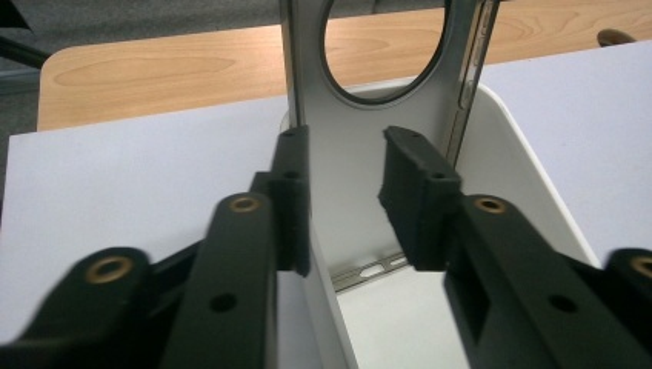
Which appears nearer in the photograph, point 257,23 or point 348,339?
point 348,339

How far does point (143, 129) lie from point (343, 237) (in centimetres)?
15.3

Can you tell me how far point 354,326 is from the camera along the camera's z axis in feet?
0.601

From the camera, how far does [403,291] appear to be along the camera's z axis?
19.4cm

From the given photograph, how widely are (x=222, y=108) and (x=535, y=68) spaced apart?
0.272 meters

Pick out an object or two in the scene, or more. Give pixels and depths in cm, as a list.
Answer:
- plate (349,128): 13.7 cm

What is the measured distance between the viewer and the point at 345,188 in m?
0.161

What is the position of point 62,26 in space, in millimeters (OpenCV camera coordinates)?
(-875, -524, 1098)

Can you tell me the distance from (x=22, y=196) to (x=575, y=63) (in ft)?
1.443

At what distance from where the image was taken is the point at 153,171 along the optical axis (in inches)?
8.32

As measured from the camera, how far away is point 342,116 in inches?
5.17

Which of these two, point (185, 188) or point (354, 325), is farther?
point (185, 188)

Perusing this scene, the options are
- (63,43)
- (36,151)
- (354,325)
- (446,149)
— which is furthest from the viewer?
(63,43)

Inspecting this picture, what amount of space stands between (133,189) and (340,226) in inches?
5.14

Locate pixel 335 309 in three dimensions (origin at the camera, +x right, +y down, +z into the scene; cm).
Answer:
(0.3, 3.5, 9.3)

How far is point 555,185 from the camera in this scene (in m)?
0.243

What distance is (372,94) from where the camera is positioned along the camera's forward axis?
0.138 m

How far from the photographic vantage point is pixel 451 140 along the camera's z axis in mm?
158
